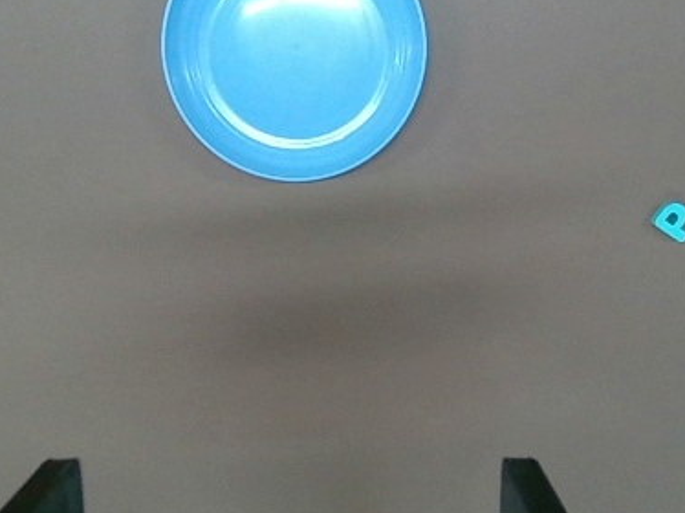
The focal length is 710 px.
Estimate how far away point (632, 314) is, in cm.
59.1
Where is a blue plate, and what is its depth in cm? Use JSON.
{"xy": [293, 32], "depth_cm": 54.2}
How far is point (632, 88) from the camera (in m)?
0.553
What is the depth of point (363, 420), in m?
0.613
